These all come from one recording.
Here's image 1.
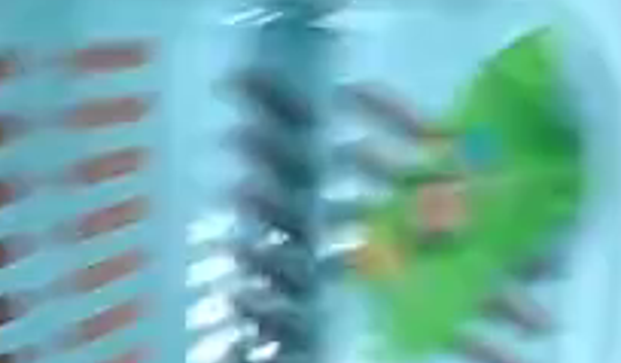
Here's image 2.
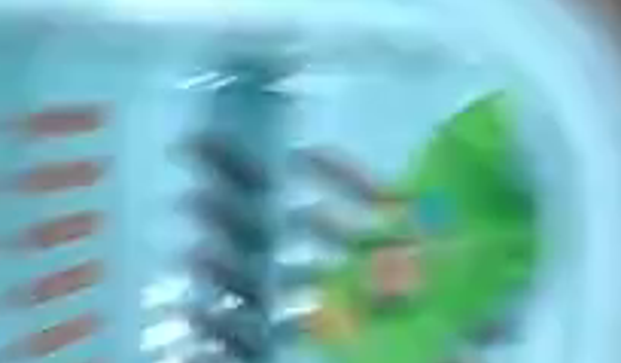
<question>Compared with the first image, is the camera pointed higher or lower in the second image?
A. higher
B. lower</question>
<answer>A</answer>
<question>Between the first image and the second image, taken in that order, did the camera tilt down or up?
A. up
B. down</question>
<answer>A</answer>
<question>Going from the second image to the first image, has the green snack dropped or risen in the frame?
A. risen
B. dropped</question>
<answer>A</answer>
